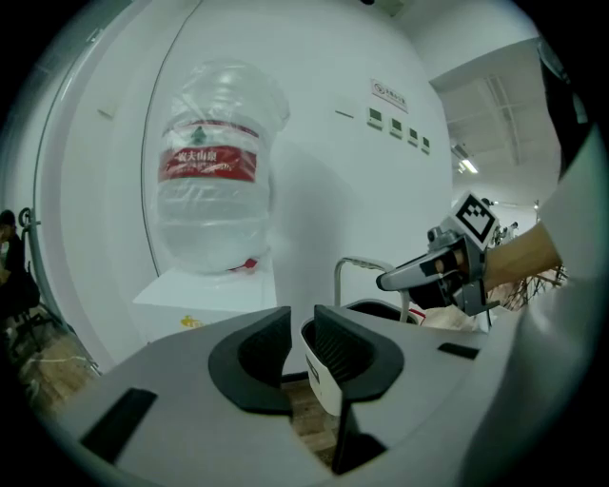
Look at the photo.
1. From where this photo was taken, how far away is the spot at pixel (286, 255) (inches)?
Estimated at 19.6in.
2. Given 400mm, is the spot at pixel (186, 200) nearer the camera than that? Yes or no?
yes
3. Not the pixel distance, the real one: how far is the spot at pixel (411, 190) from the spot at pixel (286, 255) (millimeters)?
I'd say 656mm.
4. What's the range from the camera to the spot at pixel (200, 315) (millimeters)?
187mm.
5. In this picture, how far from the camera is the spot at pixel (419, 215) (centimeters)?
62.2cm from the camera.
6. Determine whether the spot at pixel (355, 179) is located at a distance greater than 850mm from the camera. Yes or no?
no
